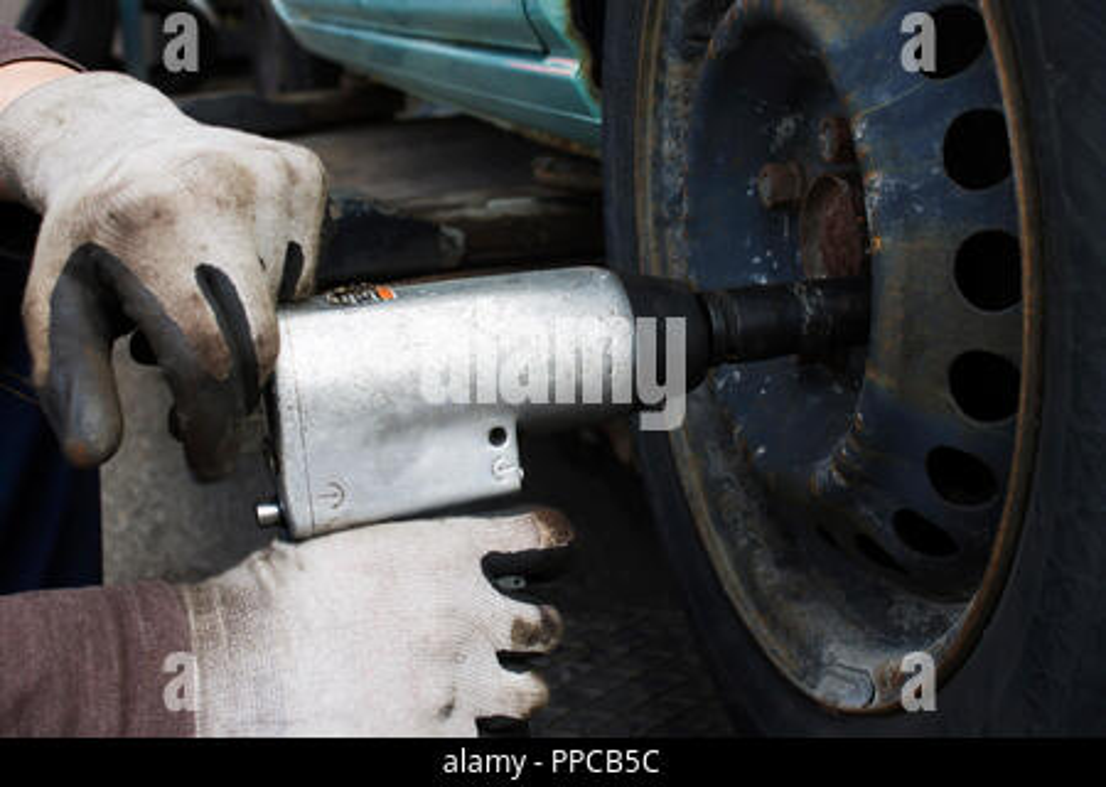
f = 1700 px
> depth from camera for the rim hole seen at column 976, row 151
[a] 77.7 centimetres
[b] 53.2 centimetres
a
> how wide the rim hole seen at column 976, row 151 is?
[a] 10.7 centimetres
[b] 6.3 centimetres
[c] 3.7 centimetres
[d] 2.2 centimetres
c
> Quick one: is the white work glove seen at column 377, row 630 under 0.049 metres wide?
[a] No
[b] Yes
a
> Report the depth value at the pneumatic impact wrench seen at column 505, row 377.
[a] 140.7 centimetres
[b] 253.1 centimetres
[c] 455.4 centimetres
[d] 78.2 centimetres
d
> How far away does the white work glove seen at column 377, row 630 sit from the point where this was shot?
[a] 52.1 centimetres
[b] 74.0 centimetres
b
